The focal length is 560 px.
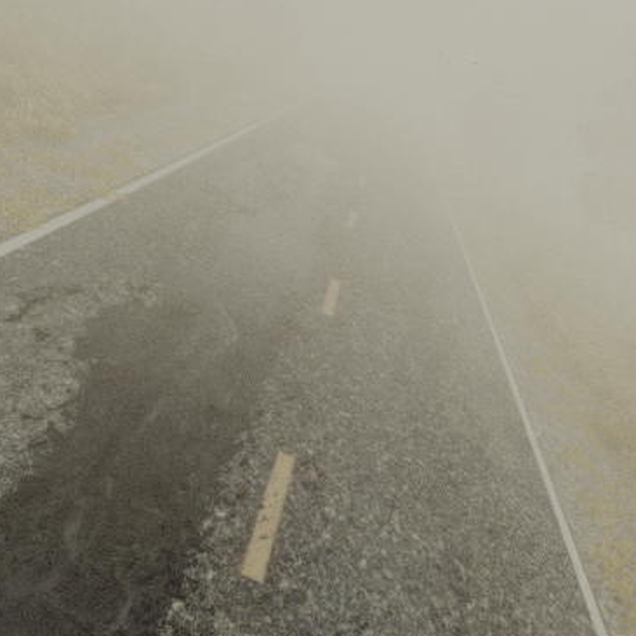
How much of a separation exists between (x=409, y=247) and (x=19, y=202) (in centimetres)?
888

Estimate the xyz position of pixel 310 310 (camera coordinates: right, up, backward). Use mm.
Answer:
(-91, 69, -8304)

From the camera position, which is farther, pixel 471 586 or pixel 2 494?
pixel 471 586

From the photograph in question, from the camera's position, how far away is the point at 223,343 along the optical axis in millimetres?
6524

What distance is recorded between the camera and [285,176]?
1446 cm

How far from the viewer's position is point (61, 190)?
8.78 meters

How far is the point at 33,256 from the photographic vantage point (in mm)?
6614

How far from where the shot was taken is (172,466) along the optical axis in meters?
4.54

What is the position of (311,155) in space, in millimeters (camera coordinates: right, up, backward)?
(-114, 4851, -18066)

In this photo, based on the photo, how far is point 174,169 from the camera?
11.4 m

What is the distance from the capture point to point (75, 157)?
10178mm

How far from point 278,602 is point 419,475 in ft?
8.40

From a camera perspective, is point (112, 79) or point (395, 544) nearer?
point (395, 544)

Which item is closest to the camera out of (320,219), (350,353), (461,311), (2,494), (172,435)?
(2,494)

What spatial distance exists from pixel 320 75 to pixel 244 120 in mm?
30933

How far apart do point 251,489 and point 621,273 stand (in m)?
28.9

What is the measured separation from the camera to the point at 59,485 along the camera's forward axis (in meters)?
3.97

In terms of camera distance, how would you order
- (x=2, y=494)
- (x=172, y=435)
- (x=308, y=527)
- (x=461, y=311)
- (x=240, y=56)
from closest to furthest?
1. (x=2, y=494)
2. (x=308, y=527)
3. (x=172, y=435)
4. (x=461, y=311)
5. (x=240, y=56)

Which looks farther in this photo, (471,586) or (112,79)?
(112,79)

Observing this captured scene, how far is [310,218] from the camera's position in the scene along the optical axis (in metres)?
12.3

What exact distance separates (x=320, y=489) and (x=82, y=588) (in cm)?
224

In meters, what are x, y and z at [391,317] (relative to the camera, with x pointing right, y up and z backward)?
(1.29, -0.03, -9.53)
